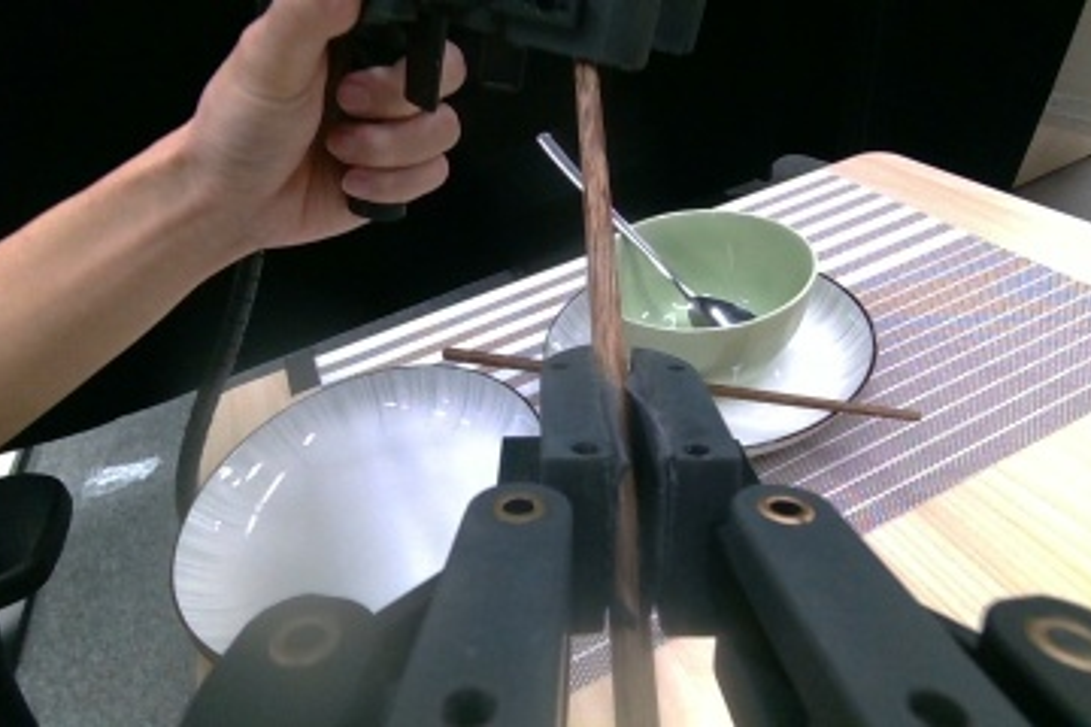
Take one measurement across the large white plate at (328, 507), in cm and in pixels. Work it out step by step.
Real span ≈ 17.7 cm
Opposite edges: (181, 610), (511, 390)
Apparent span = √((511 - 181)² + (610 - 390)²) = 397 px
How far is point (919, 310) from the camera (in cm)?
40.6
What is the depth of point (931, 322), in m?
0.394
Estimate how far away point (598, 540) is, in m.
0.079
